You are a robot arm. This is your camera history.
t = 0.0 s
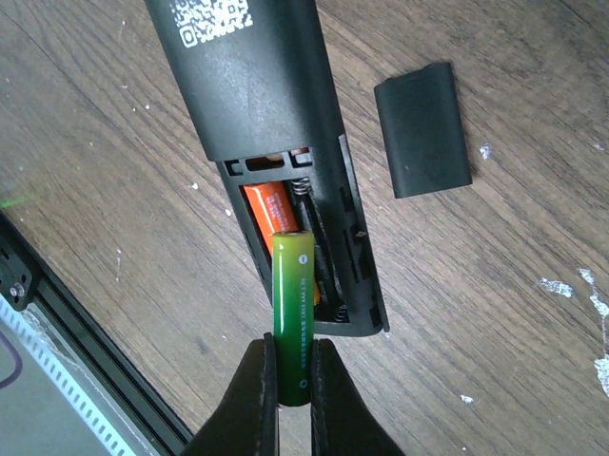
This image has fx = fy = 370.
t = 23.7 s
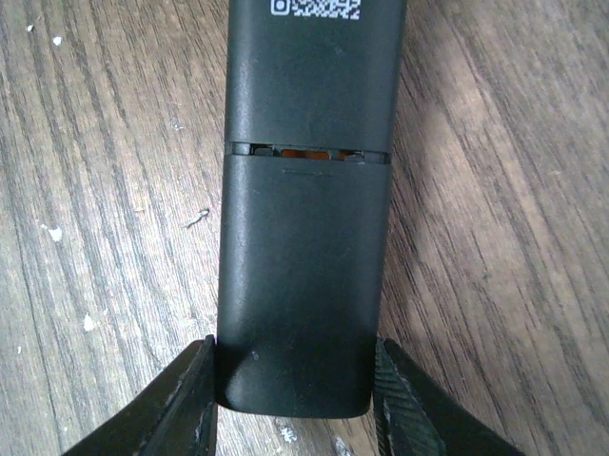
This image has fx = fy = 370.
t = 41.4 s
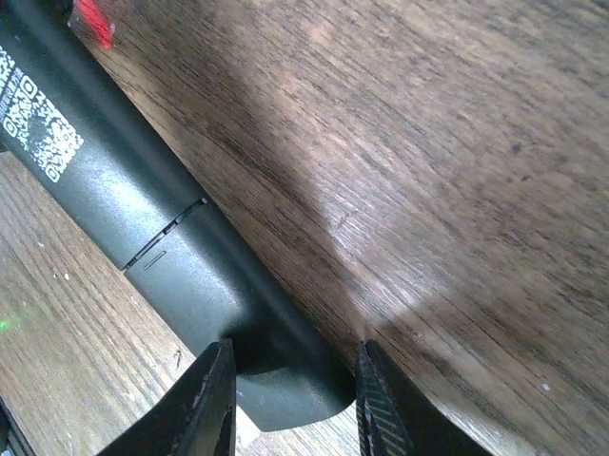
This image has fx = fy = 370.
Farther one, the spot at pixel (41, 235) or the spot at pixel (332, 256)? the spot at pixel (41, 235)
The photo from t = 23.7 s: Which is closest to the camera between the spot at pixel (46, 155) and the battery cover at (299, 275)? the battery cover at (299, 275)
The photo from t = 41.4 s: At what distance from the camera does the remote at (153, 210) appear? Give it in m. approx. 0.086 meters
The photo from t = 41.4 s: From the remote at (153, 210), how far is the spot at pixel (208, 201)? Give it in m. approx. 0.013 meters
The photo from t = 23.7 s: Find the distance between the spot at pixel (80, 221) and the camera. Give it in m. approx. 0.125 meters
